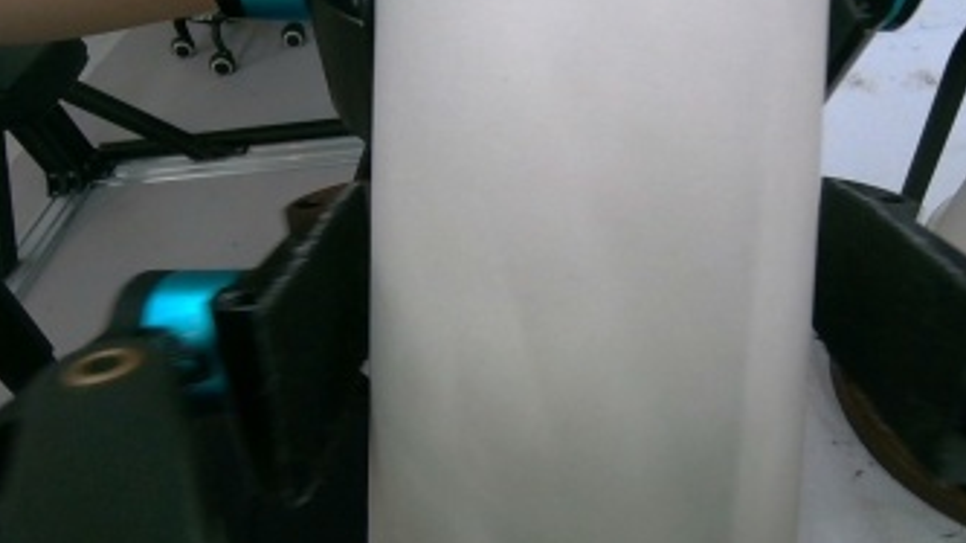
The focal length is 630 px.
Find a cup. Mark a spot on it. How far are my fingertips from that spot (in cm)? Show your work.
Where the fingertips would meet: pixel (591, 291), depth ≈ 11.2 cm
Cup: pixel (587, 256), depth ≈ 6.8 cm
Forward = object depth - fingertip depth = 6.8 - 11.2 = -4.4 cm
Right of the fingertips ≈ -0.4 cm
Down from the fingertips ≈ -0.6 cm
Straight-line distance = √(forward² + right² + down²) = √((-4.4)² + (-0.4)² + (-0.6)²) = 4.5 cm
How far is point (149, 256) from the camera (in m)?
1.252
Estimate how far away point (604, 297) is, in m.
0.069
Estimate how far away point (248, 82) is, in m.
1.738
